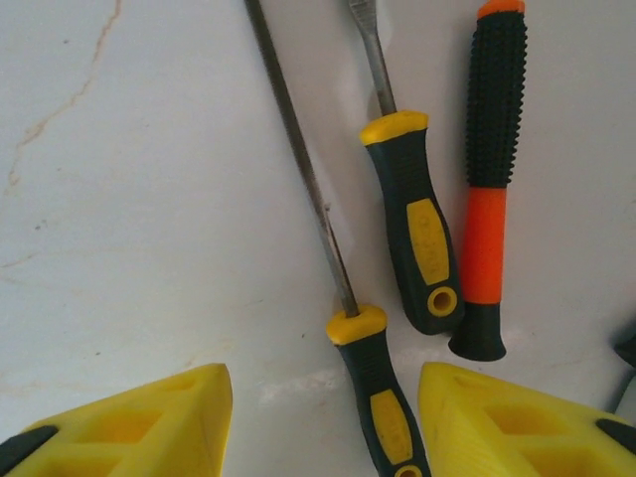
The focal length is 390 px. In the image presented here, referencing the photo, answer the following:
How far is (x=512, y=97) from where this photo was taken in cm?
9.9

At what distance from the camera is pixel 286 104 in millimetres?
99

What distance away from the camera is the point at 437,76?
10.5 cm

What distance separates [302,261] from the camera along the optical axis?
0.361 feet

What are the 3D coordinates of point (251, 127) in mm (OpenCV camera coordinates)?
(-17, -28, 101)

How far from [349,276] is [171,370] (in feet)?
0.189

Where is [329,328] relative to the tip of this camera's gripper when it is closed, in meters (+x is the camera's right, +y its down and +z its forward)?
(0.002, -0.009, 0.017)

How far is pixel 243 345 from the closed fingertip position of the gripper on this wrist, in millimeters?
30

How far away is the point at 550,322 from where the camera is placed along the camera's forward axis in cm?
12.6

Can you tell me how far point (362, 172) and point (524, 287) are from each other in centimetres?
6.4

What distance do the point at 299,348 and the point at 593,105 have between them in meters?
0.112

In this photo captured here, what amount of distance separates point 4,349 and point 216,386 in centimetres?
6.6

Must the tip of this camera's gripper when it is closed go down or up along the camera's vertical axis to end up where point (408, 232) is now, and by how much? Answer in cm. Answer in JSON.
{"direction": "up", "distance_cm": 3.6}

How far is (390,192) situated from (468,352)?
0.173 feet

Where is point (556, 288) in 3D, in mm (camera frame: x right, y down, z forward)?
(76, 16, 124)

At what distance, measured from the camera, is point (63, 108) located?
0.308ft

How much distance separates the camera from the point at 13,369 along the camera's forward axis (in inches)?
4.14

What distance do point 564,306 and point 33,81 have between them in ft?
0.534

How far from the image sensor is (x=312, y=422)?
121 millimetres

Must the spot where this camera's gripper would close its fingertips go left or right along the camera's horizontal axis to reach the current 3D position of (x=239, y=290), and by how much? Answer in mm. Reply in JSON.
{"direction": "left", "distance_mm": 23}

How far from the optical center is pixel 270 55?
0.318ft

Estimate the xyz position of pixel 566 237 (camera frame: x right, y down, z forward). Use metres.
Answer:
(0.077, 0.000, 0.120)
